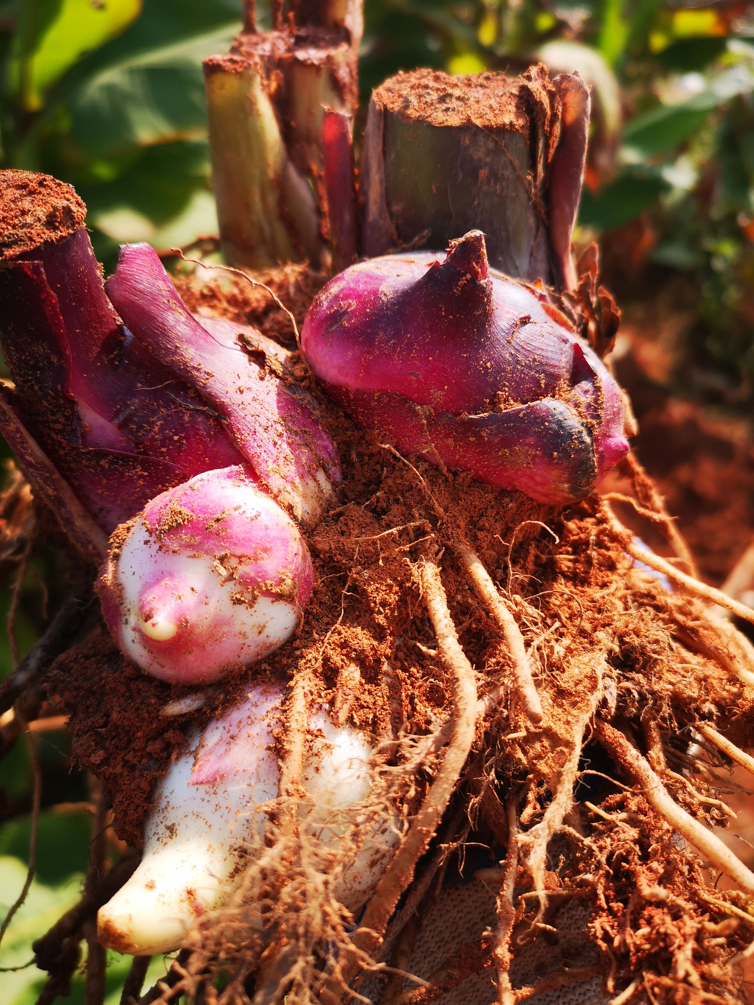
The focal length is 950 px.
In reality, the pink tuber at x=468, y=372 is 54 millimetres wide.
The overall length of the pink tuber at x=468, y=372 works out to 94 millimetres.
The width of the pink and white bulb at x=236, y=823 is 56 millimetres.
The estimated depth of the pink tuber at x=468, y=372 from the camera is 256 millimetres.
